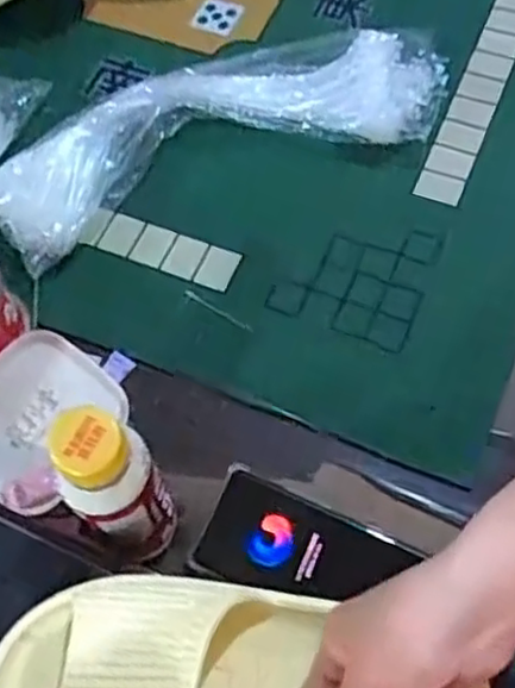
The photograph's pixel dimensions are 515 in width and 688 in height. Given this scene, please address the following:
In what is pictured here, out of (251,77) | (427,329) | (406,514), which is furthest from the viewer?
(251,77)

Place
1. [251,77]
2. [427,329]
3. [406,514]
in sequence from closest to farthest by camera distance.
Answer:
[406,514] → [427,329] → [251,77]

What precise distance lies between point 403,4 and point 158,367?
451mm

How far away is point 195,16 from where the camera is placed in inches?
31.90

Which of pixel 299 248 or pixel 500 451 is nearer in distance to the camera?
pixel 500 451

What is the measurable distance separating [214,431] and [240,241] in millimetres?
173

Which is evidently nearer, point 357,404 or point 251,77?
point 357,404

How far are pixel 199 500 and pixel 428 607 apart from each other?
0.871 feet

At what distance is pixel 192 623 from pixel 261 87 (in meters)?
0.489

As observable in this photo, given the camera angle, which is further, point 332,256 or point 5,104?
point 5,104

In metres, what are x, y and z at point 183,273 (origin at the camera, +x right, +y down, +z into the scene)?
(-0.063, -0.060, 0.680)

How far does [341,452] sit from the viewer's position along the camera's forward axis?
0.604m

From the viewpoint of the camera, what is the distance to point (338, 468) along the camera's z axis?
23.55 inches

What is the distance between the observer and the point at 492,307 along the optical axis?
65.6 centimetres

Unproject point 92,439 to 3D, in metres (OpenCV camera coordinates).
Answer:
(-0.089, 0.051, 0.433)

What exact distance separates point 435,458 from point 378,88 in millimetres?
328

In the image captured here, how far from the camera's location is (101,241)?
699 mm

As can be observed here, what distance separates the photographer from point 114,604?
1.410 feet

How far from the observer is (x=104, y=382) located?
0.569 metres

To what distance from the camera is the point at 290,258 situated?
68.3 centimetres

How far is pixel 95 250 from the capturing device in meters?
0.694

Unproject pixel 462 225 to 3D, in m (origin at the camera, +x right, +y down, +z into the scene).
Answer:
(0.174, -0.101, 0.684)

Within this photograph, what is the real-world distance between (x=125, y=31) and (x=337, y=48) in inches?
8.94
